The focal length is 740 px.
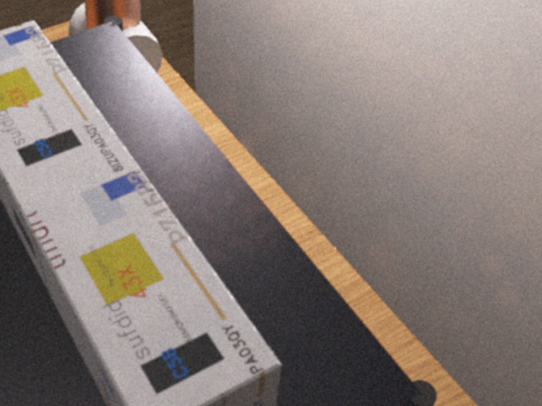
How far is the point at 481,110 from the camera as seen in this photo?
0.611 m

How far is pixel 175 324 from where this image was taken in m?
0.220

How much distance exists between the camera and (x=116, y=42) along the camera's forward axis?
37.1cm

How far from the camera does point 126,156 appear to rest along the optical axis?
0.869 feet

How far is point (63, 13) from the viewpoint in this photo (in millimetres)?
2183

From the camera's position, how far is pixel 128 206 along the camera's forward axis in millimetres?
249

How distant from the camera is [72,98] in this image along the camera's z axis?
28.4 centimetres

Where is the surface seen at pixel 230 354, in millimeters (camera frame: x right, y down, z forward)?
(-12, 44, 215)

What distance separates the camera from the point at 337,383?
0.836 feet

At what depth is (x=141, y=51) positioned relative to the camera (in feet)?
1.924
